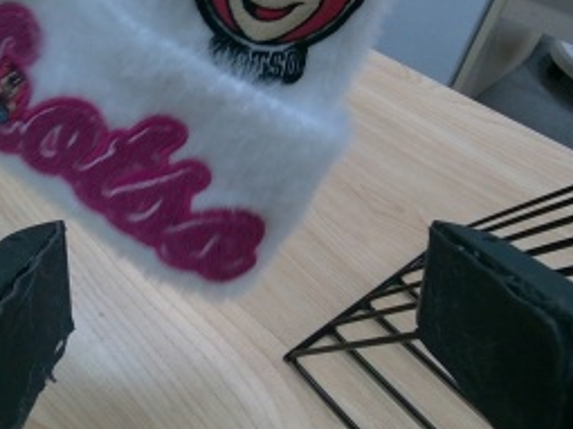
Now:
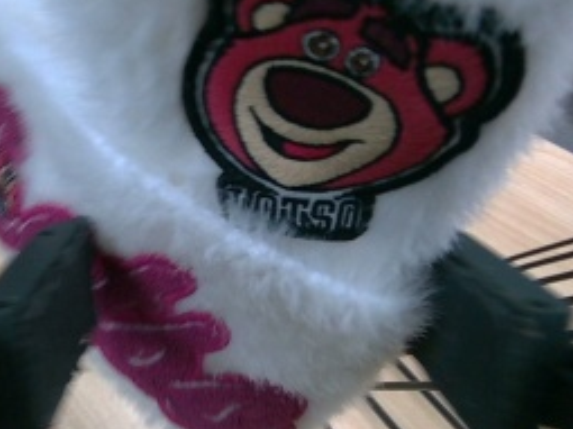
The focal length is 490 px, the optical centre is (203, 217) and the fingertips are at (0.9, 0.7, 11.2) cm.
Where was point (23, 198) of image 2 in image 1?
[29, 99]
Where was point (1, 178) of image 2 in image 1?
[6, 84]
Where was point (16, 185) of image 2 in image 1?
[23, 87]
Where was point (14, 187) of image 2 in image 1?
[20, 90]
